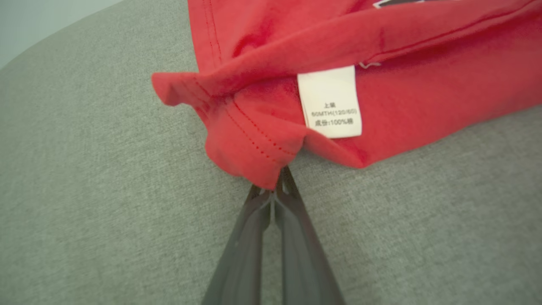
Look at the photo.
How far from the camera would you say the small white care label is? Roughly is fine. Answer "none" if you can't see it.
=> 95 millimetres
